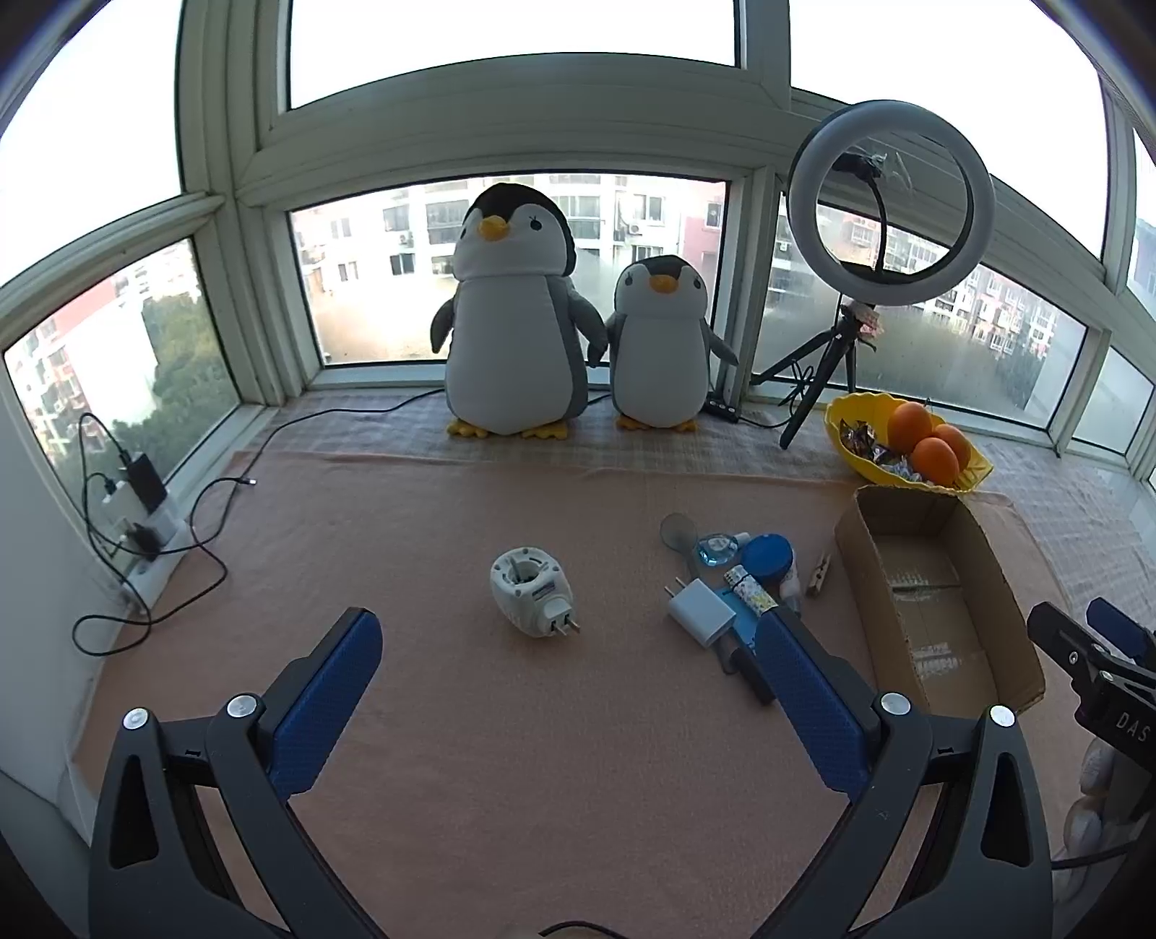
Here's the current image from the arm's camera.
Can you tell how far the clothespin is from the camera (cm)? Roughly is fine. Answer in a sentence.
In this image, the depth of the clothespin is roughly 36 cm.

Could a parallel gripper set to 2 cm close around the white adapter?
Nope.

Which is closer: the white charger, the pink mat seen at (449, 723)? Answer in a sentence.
Comparing how far the white charger and the pink mat are from the camera, the nearer is the pink mat.

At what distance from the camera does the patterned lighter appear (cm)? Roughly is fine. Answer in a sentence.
Looking through the camera, the patterned lighter is about 35 cm away.

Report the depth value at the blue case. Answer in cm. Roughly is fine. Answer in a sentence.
The distance between the lens and the blue case is 37 cm.

